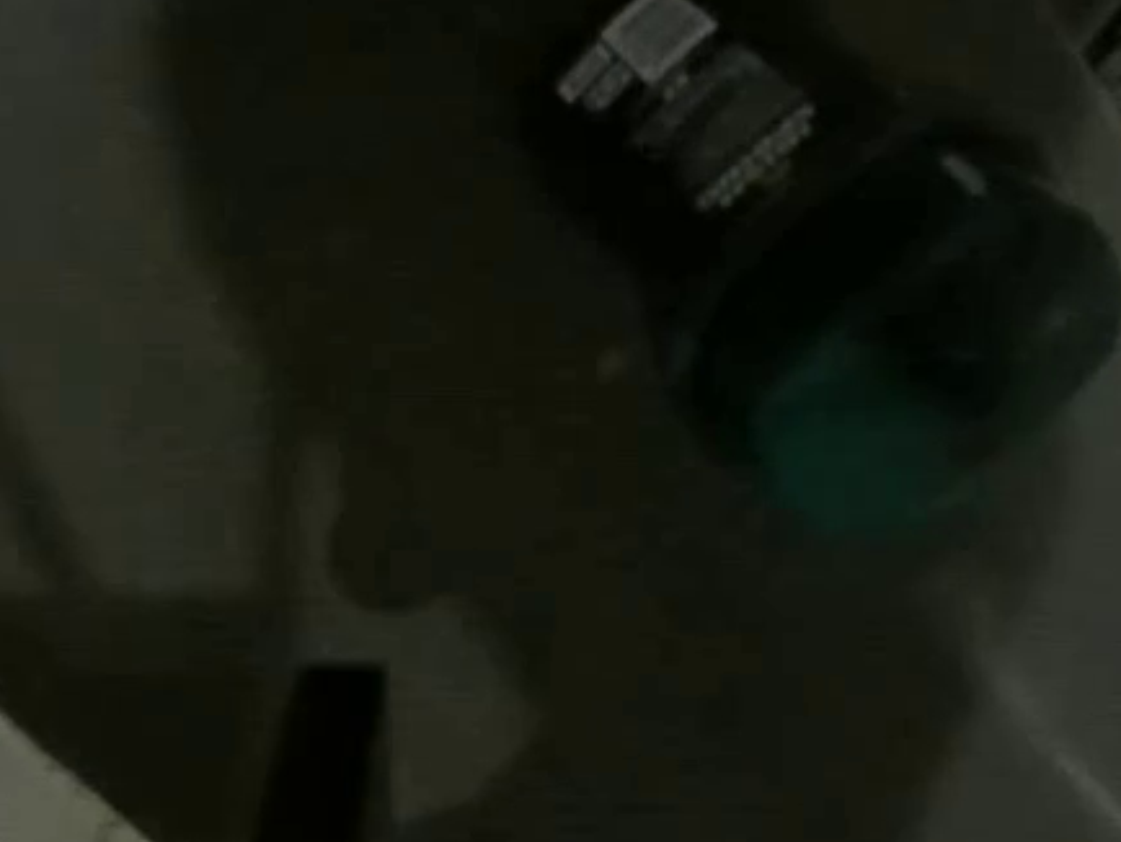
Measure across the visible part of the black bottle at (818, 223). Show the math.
Physical size ≈ 3.7 cm
Endpoints: (663, 379), (921, 122)
Size in the image = √((921 - 663)² + (379 - 122)²) = 364 px
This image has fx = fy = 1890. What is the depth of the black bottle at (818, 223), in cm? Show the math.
Distance = focal length × physical size / size in the image = 1890 × 3.7 / 364 = 19.2 cm
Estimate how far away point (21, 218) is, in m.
0.299
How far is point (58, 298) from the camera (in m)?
0.306
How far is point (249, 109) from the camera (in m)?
0.296
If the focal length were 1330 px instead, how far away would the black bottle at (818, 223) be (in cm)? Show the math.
Distance = focal length × physical size / size in the image = 1330 × 3.7 / 364 = 13.5 cm
